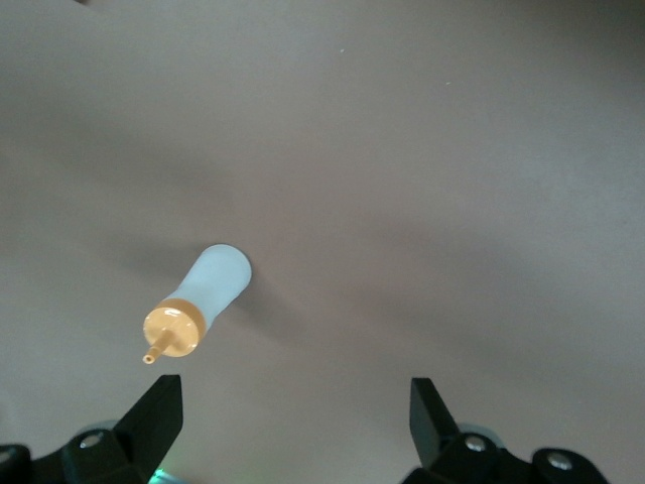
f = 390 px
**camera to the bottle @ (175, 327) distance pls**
About 35.8cm.

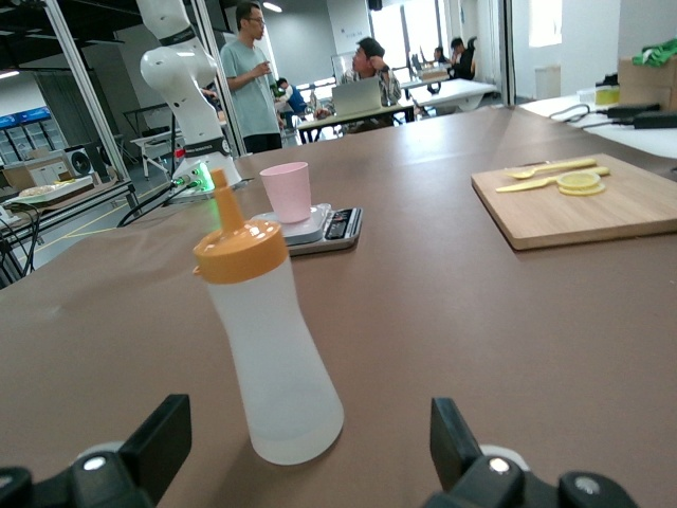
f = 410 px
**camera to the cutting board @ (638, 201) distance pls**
About 52.1cm.

